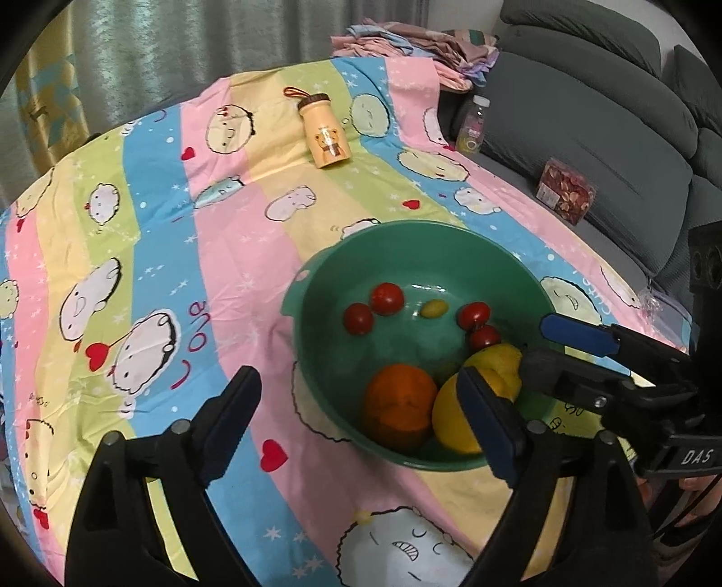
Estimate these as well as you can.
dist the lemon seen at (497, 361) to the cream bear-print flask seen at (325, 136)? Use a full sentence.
The distance of the lemon seen at (497, 361) from the cream bear-print flask seen at (325, 136) is about 43.1 centimeters.
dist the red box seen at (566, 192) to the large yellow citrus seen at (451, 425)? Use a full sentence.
The distance of the red box seen at (566, 192) from the large yellow citrus seen at (451, 425) is about 54.2 centimeters.
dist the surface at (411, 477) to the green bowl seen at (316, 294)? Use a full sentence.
The distance of the surface at (411, 477) from the green bowl seen at (316, 294) is about 15.8 centimeters.
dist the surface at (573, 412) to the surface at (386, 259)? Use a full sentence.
The distance of the surface at (573, 412) from the surface at (386, 259) is about 24.6 centimeters.
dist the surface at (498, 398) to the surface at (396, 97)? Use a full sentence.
The distance of the surface at (498, 398) from the surface at (396, 97) is about 64.5 centimeters.
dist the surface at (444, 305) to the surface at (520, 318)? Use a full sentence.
The distance of the surface at (444, 305) from the surface at (520, 318) is about 7.8 centimeters.
